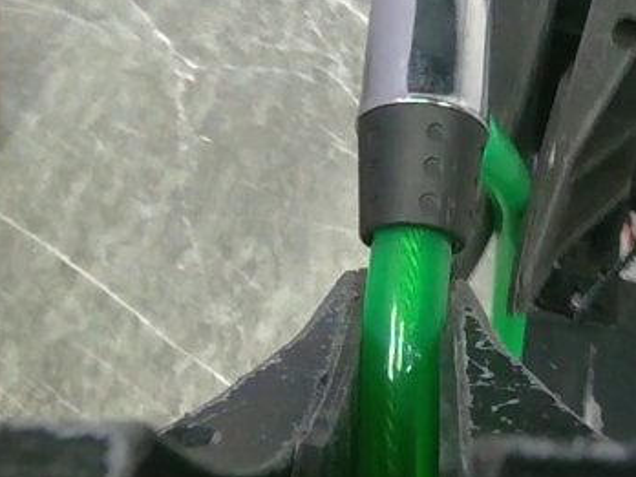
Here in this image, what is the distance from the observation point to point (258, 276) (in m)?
0.623

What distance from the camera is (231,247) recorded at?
25.07 inches

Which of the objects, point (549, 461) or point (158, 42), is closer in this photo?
point (549, 461)

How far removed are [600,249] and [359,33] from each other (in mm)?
331

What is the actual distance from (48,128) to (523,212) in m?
0.560

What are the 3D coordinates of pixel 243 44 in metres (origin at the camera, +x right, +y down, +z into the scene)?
(-0.068, -0.186, 0.768)

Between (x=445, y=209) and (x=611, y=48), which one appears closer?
(x=445, y=209)

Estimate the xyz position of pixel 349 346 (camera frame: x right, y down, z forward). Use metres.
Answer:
(0.005, 0.014, 0.106)

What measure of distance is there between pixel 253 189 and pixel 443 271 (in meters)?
0.565

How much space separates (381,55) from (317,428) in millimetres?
59

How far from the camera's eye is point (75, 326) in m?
0.588

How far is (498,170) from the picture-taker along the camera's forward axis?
0.630 feet

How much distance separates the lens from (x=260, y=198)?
0.665 meters

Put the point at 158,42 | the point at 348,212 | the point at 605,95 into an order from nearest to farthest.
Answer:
the point at 605,95 → the point at 348,212 → the point at 158,42

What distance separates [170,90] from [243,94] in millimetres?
63

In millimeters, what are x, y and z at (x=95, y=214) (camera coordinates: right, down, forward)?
(-167, -19, 642)

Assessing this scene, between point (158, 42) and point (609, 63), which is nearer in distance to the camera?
point (609, 63)

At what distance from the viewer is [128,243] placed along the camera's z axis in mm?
630

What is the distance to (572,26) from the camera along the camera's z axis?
0.228 meters

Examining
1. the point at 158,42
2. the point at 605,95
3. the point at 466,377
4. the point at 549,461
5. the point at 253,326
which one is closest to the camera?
the point at 549,461

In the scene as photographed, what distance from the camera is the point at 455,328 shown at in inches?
4.34

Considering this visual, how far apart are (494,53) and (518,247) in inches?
2.17

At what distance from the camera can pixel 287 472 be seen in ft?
0.206
